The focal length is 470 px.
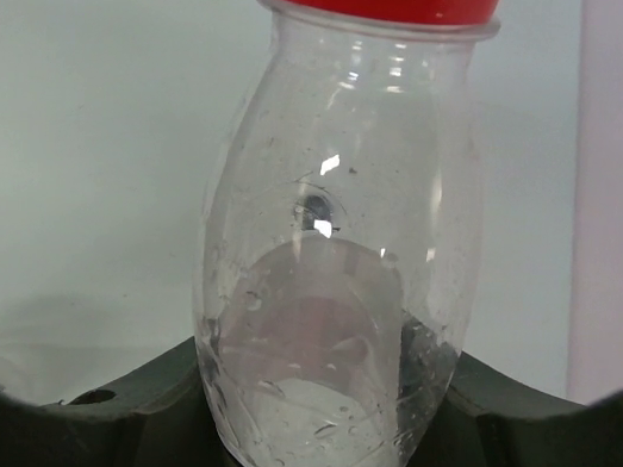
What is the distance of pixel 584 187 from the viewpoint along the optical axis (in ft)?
2.012

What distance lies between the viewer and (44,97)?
302 millimetres

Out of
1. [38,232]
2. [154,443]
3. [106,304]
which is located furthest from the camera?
[106,304]

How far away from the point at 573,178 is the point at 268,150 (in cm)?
46.8

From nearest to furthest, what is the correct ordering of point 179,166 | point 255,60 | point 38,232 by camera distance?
point 38,232
point 179,166
point 255,60

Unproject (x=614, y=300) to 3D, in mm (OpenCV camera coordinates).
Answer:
(383, 85, 575)

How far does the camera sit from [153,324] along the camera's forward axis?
0.334 meters

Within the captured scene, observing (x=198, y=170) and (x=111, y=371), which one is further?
(x=198, y=170)

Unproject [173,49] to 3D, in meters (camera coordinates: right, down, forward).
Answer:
(-0.100, -0.133, 0.344)

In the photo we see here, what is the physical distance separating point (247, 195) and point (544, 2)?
19.10 inches

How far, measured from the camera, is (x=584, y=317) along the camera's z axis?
605 mm

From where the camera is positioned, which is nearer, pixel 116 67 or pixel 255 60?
pixel 116 67

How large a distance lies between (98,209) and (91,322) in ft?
0.252

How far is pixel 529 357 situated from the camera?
0.569 meters

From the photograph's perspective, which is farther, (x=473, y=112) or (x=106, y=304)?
(x=473, y=112)

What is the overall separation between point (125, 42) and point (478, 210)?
0.380m

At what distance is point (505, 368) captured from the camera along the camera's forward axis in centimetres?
54.6

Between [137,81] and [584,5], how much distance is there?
59.9 centimetres

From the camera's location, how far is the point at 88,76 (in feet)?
1.034

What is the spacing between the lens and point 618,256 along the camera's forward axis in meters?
0.572

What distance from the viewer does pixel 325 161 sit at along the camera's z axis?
362 mm

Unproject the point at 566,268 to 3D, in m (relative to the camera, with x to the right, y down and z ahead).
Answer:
(0.339, 0.047, 0.608)
